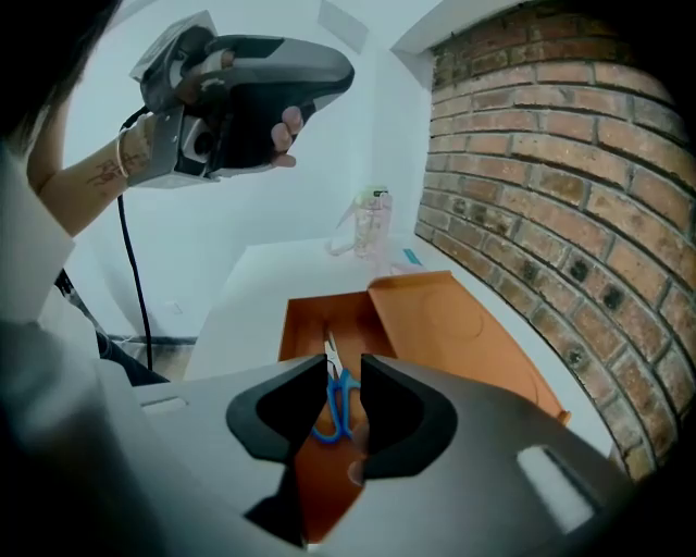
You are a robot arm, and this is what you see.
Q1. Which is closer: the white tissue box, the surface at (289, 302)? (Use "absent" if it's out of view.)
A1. absent

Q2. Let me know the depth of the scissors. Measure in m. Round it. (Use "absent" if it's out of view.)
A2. Approx. 0.15 meters

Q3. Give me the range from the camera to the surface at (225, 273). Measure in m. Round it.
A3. Approx. 0.55 meters

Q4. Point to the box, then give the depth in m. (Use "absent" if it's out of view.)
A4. (296, 325), 0.23 meters

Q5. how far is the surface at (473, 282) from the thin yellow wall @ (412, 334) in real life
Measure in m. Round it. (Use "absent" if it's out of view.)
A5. absent

